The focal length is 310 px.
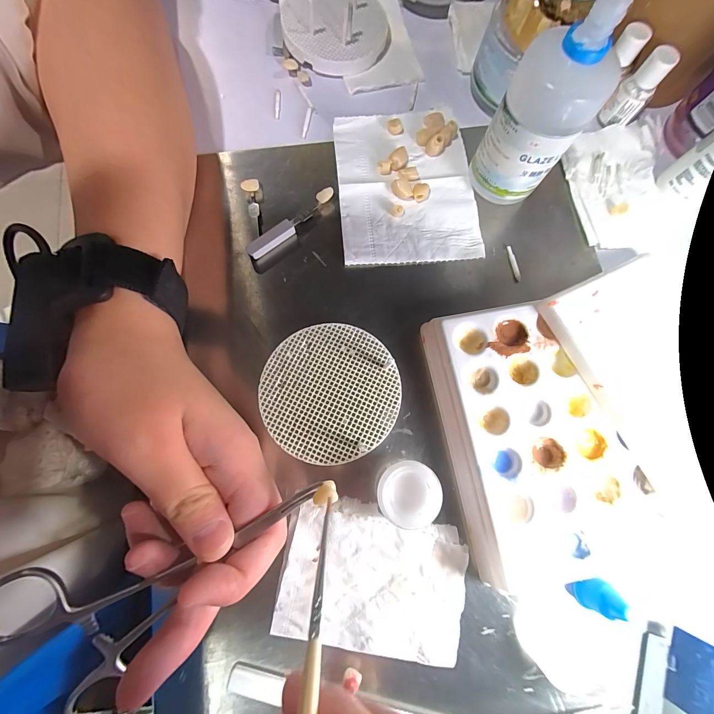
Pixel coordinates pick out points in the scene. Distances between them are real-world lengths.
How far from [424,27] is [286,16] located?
0.359 feet

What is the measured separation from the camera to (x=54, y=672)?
0.564 feet

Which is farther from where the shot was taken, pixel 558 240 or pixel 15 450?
pixel 558 240

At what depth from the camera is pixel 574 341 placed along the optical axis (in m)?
0.16

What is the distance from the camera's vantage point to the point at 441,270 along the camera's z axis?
20.2 centimetres

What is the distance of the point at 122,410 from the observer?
11.5 cm

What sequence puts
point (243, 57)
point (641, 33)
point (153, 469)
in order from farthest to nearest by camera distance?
point (243, 57), point (641, 33), point (153, 469)

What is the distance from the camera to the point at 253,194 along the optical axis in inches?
8.25

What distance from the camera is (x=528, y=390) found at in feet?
0.54

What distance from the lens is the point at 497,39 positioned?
195mm

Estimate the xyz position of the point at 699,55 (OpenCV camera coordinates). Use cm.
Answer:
(22.2, -19.6, 20.1)

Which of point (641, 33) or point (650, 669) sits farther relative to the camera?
point (641, 33)

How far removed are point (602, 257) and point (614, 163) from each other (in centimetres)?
7.1

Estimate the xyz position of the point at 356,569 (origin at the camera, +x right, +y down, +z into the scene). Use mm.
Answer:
(0, 109, 160)

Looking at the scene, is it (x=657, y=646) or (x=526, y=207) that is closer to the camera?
(x=657, y=646)

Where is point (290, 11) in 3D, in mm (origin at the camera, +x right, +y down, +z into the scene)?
(-49, -256, 230)

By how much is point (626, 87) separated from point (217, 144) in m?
0.28

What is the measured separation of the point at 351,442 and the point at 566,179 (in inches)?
9.18

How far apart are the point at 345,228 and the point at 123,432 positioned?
16.3cm

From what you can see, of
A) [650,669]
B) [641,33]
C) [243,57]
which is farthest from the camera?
[243,57]

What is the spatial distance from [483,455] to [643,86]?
262 millimetres

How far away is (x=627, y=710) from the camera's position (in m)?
0.15

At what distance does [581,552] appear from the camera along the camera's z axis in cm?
14.9
